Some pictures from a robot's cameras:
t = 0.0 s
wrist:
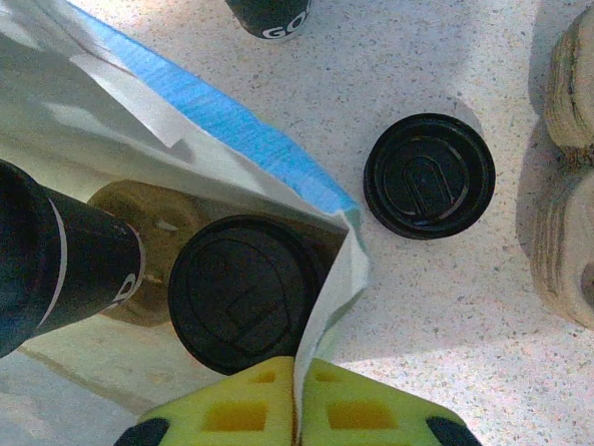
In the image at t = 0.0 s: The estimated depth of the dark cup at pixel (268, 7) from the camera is 28.0 cm.
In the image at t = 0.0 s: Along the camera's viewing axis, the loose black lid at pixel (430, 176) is 29.7 cm out.
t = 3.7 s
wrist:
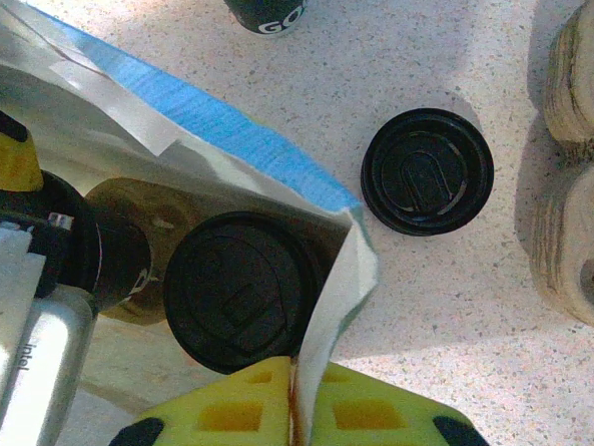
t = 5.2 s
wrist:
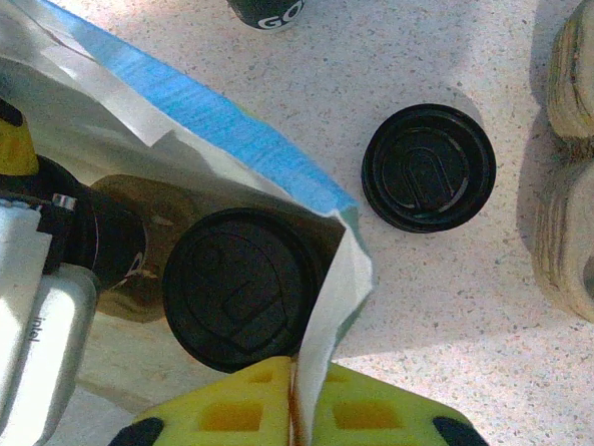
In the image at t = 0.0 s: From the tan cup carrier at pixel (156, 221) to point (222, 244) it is 10.7 cm.
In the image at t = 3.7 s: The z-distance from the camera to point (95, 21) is 36.0 cm.
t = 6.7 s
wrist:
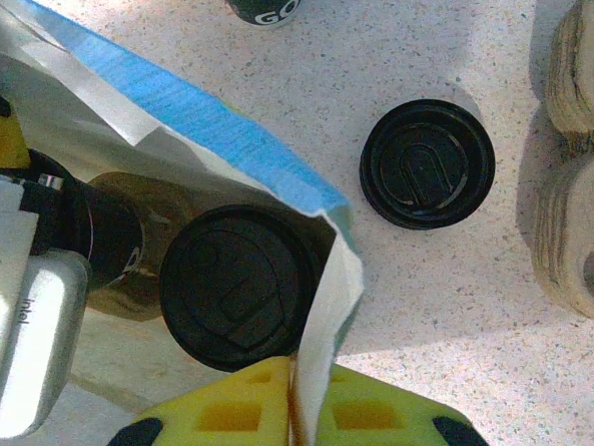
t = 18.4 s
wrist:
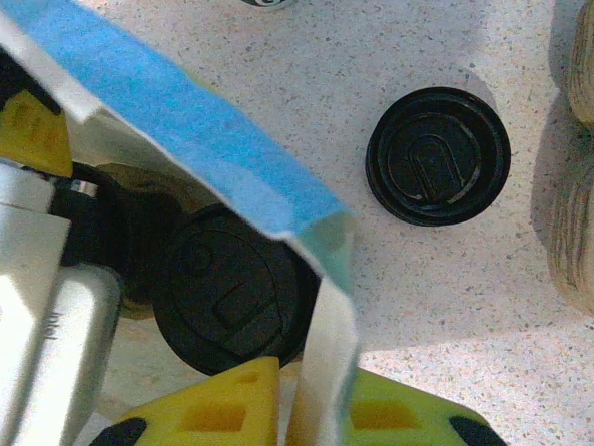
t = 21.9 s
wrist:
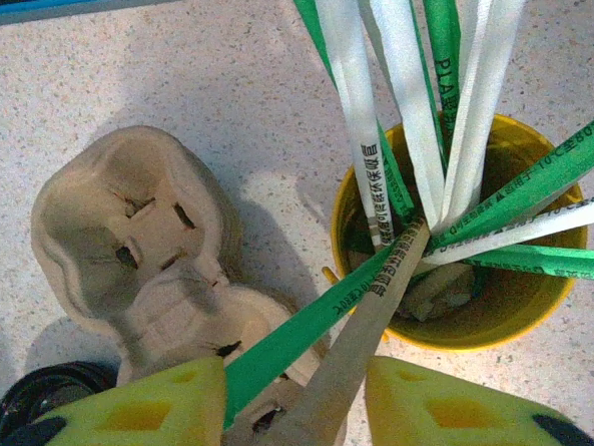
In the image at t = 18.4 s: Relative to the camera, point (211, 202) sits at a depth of 27.6 cm.
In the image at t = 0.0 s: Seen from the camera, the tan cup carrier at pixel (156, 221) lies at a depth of 29.3 cm.
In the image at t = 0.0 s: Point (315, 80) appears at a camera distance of 33.7 cm.
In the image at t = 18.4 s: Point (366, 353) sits 29.8 cm from the camera.
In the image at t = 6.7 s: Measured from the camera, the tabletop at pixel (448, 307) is 30.4 cm away.
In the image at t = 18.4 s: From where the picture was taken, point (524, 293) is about 28.6 cm away.
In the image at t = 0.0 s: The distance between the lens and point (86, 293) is 18.2 cm.
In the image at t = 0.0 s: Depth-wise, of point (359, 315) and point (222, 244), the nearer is point (222, 244).
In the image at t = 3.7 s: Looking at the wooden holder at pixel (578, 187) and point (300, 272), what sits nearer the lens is point (300, 272).
